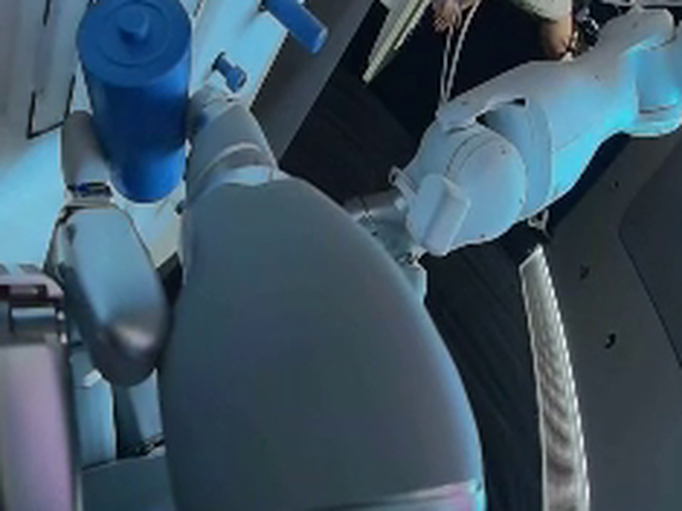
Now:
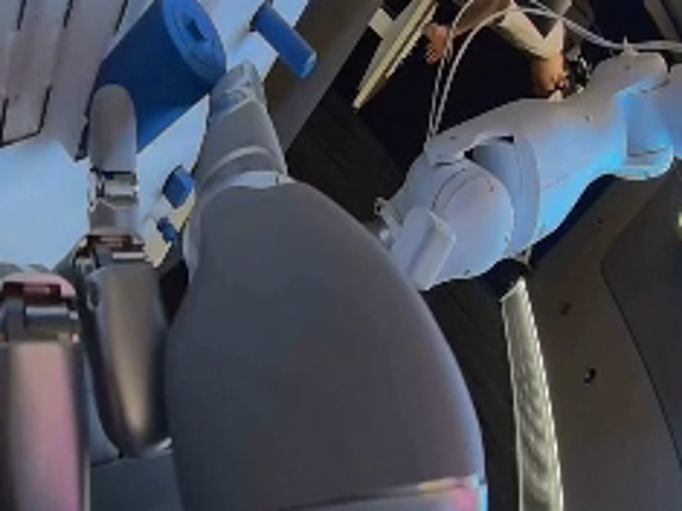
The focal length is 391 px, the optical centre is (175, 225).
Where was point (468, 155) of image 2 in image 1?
[480, 120]
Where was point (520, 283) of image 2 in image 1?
[538, 249]
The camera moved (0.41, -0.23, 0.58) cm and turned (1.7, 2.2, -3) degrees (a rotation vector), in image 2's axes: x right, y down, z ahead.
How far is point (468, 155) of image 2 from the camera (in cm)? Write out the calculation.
Same point in image 1: (480, 120)
Lens distortion: too large to triangulate
Depth by eye ≈ 29.6 cm
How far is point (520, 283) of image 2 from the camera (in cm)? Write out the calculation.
Same point in image 1: (538, 249)
Lens distortion: too large to triangulate
Depth by eye ≈ 231.3 cm
